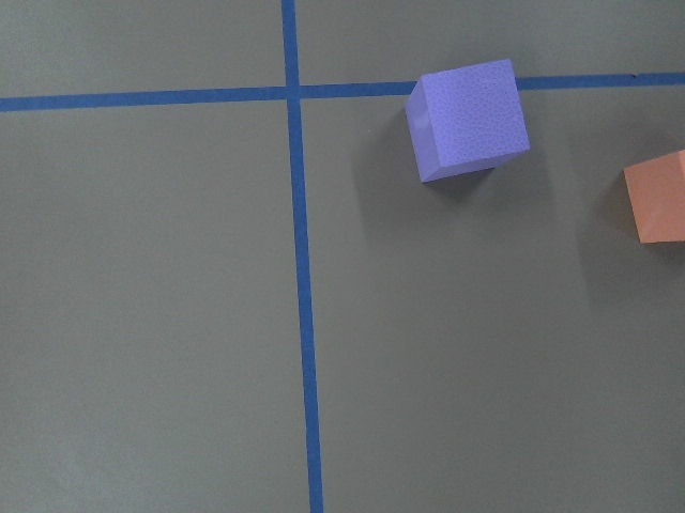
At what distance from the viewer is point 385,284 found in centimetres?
37.6

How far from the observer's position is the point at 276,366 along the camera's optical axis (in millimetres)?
370

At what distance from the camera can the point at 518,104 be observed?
12.71 inches

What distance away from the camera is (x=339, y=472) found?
14.64 inches

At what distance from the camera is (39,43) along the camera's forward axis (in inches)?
14.37

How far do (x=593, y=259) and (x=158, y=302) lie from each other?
33.2 centimetres

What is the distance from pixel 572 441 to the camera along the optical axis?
38.1 centimetres

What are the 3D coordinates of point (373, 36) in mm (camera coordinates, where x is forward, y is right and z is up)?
(378, 23, 169)

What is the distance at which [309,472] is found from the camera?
37.1 centimetres

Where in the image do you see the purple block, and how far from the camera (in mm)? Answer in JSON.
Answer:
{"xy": [469, 120], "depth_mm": 321}

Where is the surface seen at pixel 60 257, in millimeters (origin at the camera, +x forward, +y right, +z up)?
(364, -207, 1)

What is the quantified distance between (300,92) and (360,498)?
1.014 feet

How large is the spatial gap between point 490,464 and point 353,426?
10.9 centimetres

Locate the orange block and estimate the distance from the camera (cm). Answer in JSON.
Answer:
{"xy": [655, 198], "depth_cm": 35.7}

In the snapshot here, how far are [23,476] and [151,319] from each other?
147mm

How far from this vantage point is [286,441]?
0.370m
